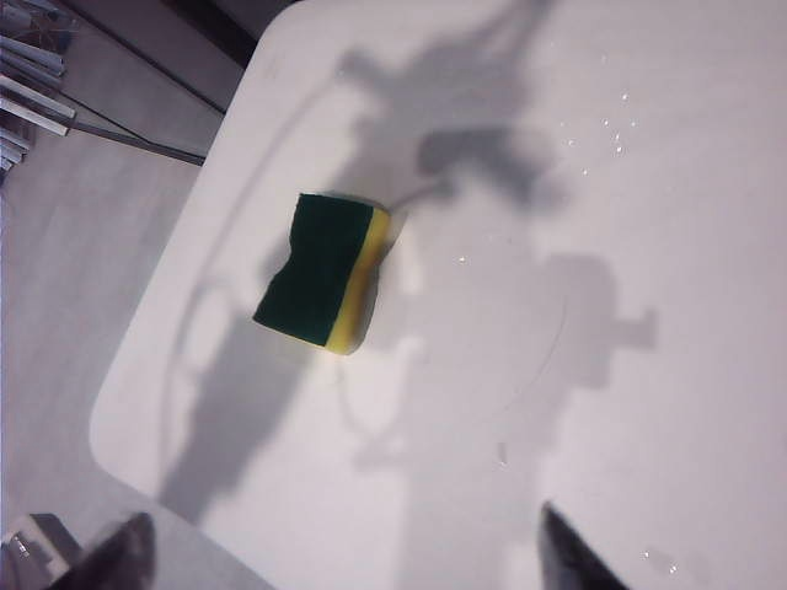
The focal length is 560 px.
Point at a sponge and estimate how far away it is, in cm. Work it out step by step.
Location: (322, 271)
Edge pixels: (303, 340), (358, 198)
Size in the image = √((358 - 303)² + (340 - 198)²) = 152 px
Actual size ≈ 10.6 cm
Depth = focal length · actual size / size in the image = 560 · 10.6 / 152 = 39.1 cm
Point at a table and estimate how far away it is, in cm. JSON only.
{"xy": [640, 344], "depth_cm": 29.0}
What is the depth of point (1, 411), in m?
2.073
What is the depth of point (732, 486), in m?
0.253
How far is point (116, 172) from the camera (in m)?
2.065
